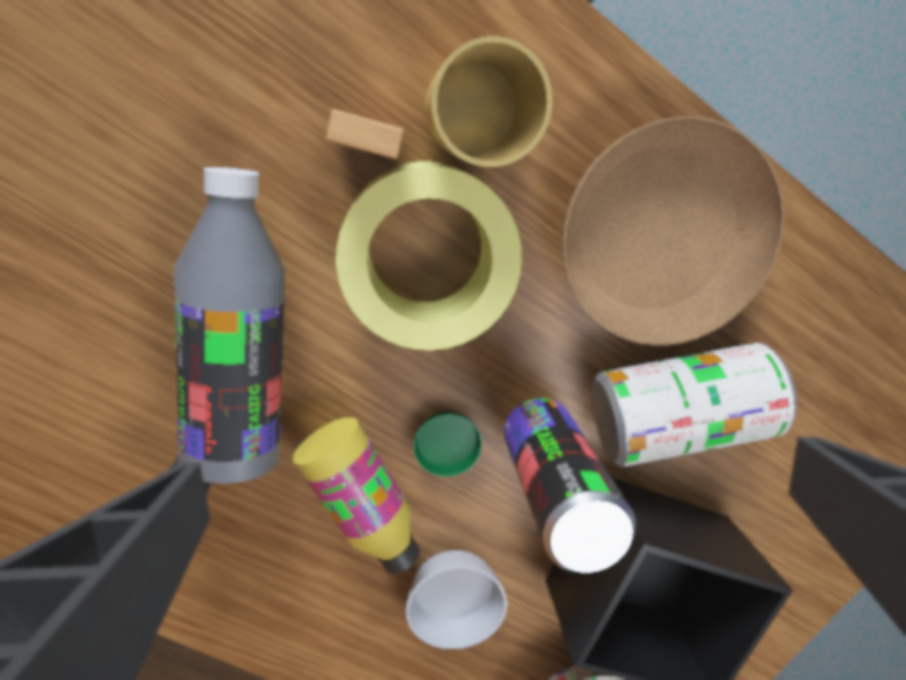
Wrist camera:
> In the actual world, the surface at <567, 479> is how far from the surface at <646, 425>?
8.1 cm
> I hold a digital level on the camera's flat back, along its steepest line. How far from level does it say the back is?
19°
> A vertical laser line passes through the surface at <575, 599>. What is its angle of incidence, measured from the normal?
90°
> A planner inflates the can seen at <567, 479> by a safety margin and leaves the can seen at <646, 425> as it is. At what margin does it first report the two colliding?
1.6 cm
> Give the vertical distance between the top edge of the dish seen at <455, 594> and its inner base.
2.4 cm
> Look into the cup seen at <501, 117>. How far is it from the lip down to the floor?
8.1 cm
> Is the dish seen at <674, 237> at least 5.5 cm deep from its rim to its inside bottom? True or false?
False
